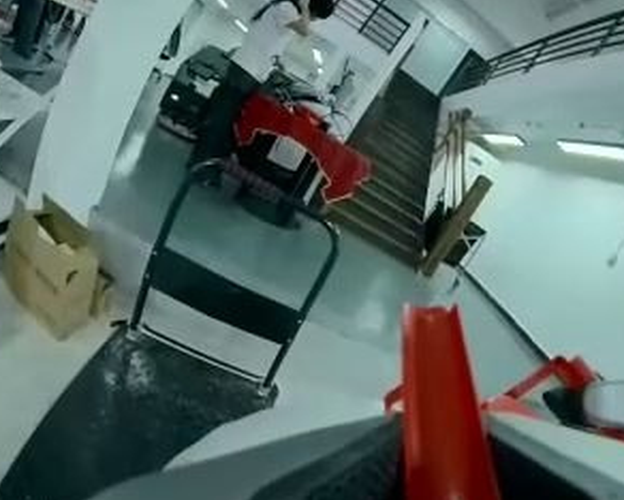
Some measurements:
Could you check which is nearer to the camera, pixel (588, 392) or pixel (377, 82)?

pixel (588, 392)

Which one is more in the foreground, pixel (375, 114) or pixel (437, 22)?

pixel (375, 114)

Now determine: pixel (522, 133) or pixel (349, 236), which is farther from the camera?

pixel (522, 133)

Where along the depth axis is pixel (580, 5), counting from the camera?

3.7 metres

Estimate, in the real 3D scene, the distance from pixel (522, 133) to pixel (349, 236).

3.5 metres

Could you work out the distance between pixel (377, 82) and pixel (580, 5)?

5.0 metres

